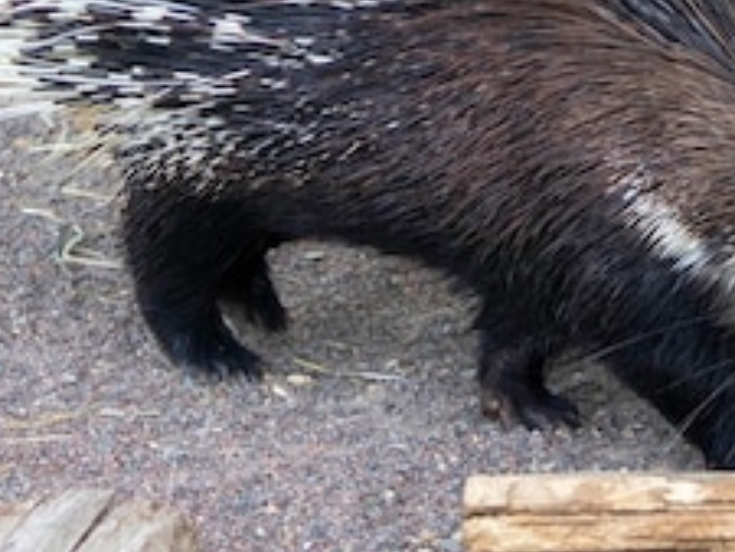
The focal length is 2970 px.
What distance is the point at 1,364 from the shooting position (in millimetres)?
3957

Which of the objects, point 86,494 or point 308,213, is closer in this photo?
point 86,494

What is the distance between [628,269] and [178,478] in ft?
1.99

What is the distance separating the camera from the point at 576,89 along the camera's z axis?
11.8 ft

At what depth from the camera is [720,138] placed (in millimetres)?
3536

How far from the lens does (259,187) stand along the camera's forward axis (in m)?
3.79

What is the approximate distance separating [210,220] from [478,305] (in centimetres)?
50

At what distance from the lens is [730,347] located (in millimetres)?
3654

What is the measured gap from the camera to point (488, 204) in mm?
3633

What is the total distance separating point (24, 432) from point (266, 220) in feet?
1.37

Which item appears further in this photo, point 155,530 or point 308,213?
point 308,213

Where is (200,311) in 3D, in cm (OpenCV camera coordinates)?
(-22, 5, 396)

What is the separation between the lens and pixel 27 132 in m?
4.74

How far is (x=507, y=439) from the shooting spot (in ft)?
12.6

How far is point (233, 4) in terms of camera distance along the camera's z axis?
144 inches

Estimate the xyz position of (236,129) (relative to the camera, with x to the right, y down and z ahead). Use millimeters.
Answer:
(-163, -183, 3707)

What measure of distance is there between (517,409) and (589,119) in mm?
470

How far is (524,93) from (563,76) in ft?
0.17

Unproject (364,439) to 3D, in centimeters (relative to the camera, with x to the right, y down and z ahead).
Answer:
(0, 21, 380)

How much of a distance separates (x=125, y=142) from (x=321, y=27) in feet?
1.12
